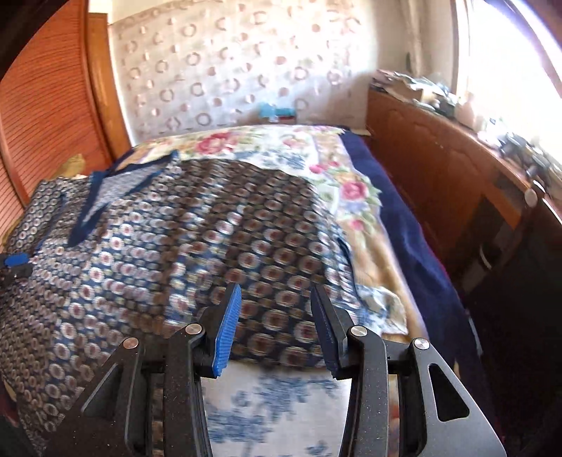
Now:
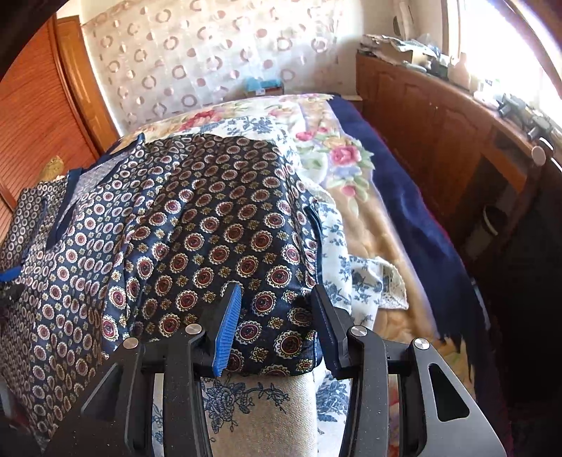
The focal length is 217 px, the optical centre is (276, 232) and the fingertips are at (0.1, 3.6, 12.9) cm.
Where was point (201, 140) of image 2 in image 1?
[240, 167]
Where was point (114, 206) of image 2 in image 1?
[154, 217]
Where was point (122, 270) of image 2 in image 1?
[185, 280]
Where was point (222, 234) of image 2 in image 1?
[273, 256]
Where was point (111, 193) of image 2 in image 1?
[148, 204]
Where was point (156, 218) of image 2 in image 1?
[210, 235]
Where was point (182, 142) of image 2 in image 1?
[221, 167]
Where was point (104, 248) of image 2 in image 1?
[147, 256]
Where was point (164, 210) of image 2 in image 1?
[216, 229]
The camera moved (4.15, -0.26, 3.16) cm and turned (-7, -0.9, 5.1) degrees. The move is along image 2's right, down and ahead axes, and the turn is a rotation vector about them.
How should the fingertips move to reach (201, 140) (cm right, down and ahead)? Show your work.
Match in image 1: (240, 167)
Lens distortion: too large to triangulate
Estimated depth ≈ 26.9 cm
Right of the camera ≈ -10.5 cm
Down from the camera ≈ -12.8 cm
From the fingertips = (right, down, depth) − fingertips = (-10.5, -12.8, 26.9) − (0.1, 3.6, 12.9) = (-10.6, -16.4, 14.0) cm
If I closed now, would that point be between the fingertips? no
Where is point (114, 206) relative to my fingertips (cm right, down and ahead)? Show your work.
Match in image 1: (154, 217)
Lens distortion: too large to triangulate
Estimated depth ≈ 20.2 cm
Right of the camera ≈ -19.2 cm
Down from the camera ≈ -3.0 cm
From the fingertips = (right, down, depth) − fingertips = (-19.2, -3.0, 20.2) − (0.1, 3.6, 12.9) = (-19.3, -6.6, 7.3) cm
If I closed now, would that point be between the fingertips? no
